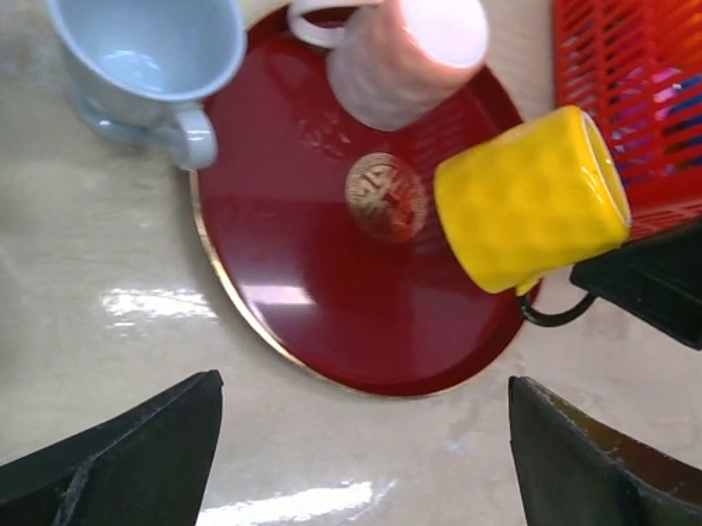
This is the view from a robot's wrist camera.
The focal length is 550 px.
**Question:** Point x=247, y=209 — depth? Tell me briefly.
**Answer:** The picture puts point x=247, y=209 at a depth of 0.372 metres.

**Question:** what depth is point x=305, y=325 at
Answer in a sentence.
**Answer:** From where the picture was taken, point x=305, y=325 is about 0.375 metres away.

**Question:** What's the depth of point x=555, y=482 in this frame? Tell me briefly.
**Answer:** The camera sees point x=555, y=482 at a depth of 0.099 metres.

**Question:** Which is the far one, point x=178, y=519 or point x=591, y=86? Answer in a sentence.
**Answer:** Of point x=178, y=519 and point x=591, y=86, the more distant from the viewpoint is point x=591, y=86.

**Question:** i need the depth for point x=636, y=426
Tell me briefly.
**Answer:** The picture puts point x=636, y=426 at a depth of 0.522 metres.

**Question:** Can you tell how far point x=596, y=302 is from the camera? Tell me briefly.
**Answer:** Measured from the camera, point x=596, y=302 is 0.523 metres away.

